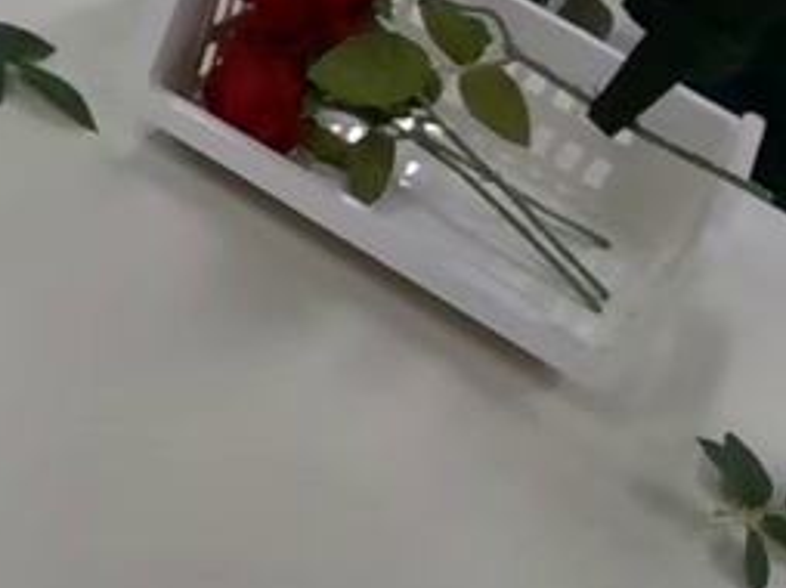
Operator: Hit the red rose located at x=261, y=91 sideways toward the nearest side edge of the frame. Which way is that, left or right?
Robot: Left.
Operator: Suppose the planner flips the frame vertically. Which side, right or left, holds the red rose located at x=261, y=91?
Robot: Left.
